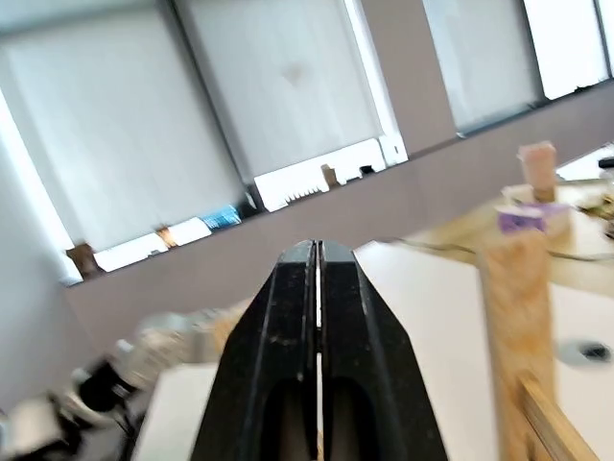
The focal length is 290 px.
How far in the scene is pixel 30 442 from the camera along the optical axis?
0.950 ft

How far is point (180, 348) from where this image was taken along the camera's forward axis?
341mm

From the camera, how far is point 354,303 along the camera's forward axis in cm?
6.3

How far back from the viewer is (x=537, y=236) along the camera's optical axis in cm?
16.9

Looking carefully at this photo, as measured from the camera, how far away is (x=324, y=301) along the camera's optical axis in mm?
65

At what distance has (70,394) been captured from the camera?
319 millimetres

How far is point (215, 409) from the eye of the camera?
2.14 inches

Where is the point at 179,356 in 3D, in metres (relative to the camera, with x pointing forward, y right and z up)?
(0.340, -0.156, -0.137)

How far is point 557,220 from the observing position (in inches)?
28.78

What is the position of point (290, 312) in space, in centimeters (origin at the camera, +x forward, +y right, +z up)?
(6.3, -0.5, -1.6)

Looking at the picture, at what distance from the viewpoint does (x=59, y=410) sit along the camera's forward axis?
12.54 inches

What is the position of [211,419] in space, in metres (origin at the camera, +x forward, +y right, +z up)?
(0.053, -0.019, -0.033)
